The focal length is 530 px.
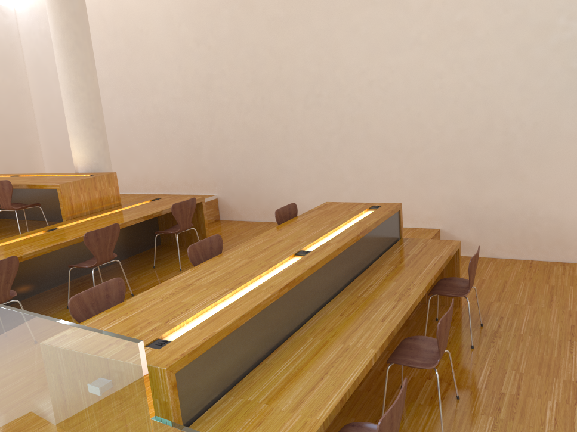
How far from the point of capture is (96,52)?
26.5 feet

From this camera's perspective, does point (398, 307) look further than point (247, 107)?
No

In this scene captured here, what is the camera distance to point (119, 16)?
25.3ft

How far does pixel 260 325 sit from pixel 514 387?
5.89 ft

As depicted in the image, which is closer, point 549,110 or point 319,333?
point 319,333

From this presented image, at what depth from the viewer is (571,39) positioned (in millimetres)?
5091

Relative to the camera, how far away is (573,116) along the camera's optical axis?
17.2 feet

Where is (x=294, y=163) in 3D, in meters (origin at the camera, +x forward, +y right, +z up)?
(6.87, 0.08, 0.68)

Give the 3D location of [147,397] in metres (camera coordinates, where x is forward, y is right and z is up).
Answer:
(2.07, -0.55, -0.71)

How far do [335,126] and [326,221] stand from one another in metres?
2.43

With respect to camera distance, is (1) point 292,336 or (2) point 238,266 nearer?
(1) point 292,336

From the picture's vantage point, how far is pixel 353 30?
20.0 ft

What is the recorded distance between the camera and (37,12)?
27.9ft

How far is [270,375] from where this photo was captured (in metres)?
2.61

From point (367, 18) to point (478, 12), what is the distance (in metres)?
1.20

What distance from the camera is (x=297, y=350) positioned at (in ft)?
9.35

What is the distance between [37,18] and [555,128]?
7786 millimetres

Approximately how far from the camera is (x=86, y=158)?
246 inches

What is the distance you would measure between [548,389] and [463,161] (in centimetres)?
305

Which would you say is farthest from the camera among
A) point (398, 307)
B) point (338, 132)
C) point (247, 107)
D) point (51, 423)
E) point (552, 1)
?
point (247, 107)

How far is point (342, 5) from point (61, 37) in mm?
3203

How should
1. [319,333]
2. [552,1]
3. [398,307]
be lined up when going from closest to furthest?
[319,333] → [398,307] → [552,1]

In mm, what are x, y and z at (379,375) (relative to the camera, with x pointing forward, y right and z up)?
(3681, 632, -1110)
